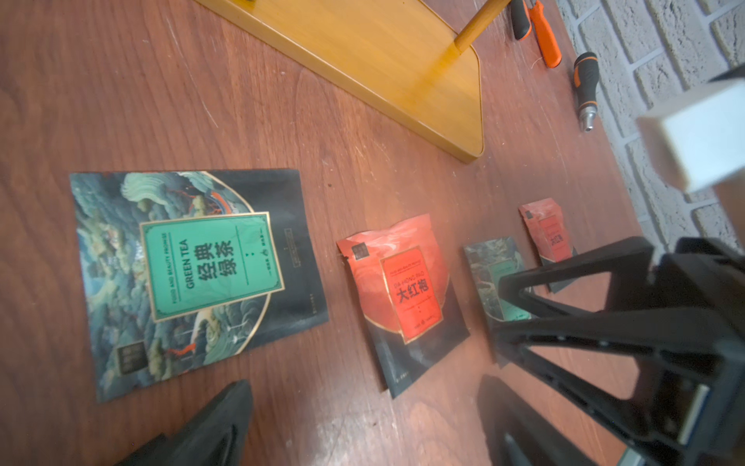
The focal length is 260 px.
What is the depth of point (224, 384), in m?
0.111
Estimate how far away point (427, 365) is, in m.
0.165
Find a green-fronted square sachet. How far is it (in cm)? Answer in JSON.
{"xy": [210, 258], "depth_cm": 11.5}
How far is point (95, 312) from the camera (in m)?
0.096
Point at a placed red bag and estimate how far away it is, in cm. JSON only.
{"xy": [397, 263], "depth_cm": 17.1}
